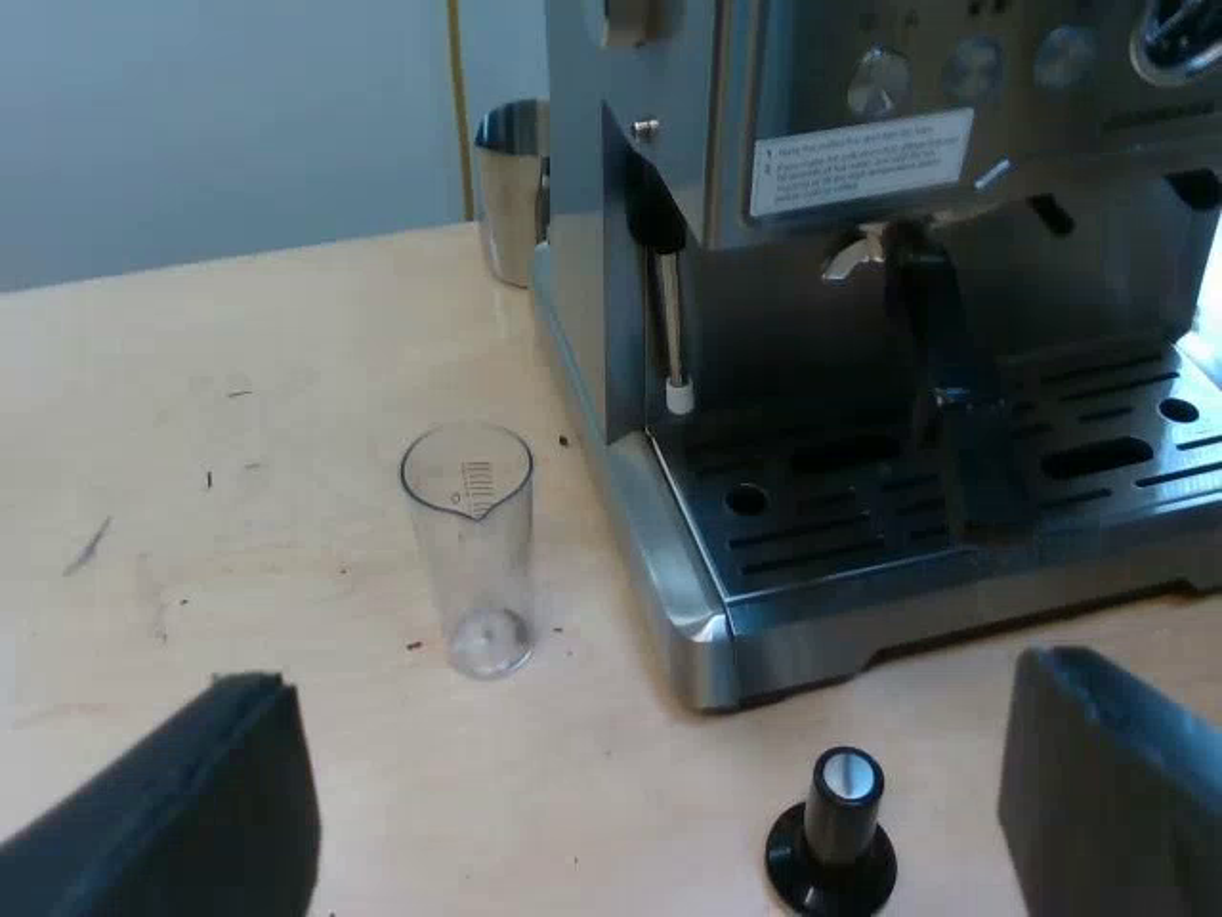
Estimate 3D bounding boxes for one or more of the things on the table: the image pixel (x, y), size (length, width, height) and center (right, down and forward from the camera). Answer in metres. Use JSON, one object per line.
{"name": "clear measuring cup", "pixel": [468, 486], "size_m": [0.049, 0.049, 0.111], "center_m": [-0.054, 0.043, 0.486]}

